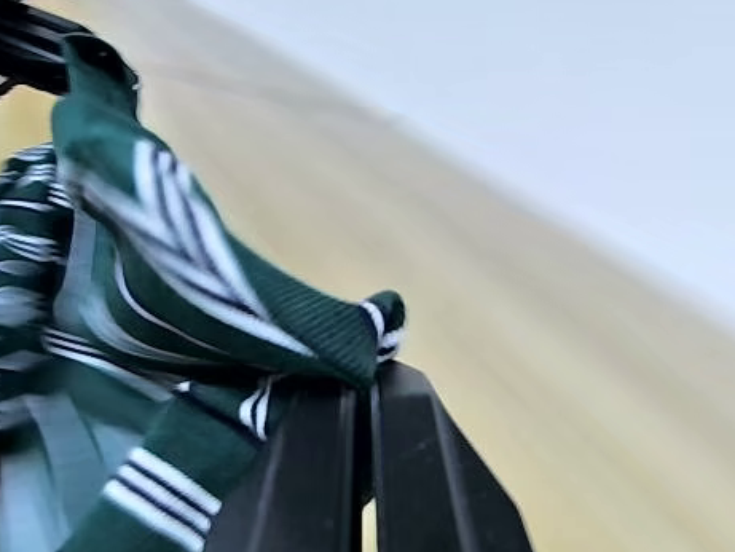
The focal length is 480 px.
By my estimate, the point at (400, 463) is 6 centimetres from the camera.
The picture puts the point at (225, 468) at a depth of 9 centimetres.
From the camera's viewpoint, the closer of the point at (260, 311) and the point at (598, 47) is the point at (260, 311).
